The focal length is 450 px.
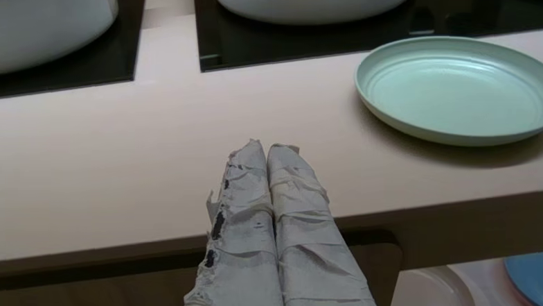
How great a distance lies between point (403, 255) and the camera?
40.5 cm

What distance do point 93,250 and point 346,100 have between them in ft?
0.994

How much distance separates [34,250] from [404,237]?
12.19 inches

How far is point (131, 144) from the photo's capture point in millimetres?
458

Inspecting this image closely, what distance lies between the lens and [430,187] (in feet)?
1.278

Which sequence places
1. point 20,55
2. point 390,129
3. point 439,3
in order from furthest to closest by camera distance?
point 439,3
point 20,55
point 390,129

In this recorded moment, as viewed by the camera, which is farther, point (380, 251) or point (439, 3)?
point (439, 3)

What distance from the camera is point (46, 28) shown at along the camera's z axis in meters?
0.568

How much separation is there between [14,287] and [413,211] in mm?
340

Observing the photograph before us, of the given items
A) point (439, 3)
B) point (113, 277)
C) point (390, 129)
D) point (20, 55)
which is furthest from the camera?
point (439, 3)

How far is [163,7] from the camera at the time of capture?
74.7 centimetres

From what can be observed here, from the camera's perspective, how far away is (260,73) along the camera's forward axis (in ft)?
1.836

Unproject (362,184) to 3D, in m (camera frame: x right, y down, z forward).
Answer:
(0.077, 0.028, 0.396)

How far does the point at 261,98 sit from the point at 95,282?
0.867 feet

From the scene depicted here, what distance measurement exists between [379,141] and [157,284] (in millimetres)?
243

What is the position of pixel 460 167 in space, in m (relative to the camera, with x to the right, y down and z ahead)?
(0.163, 0.014, 0.408)

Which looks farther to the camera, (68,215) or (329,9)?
(329,9)

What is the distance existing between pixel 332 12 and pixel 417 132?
0.879 ft

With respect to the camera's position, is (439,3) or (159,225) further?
(439,3)

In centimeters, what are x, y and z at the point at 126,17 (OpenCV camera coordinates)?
(-23.4, -21.6, 72.3)

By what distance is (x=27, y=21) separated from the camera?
54.6cm

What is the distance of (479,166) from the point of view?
1.342 feet

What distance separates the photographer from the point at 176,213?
376 millimetres
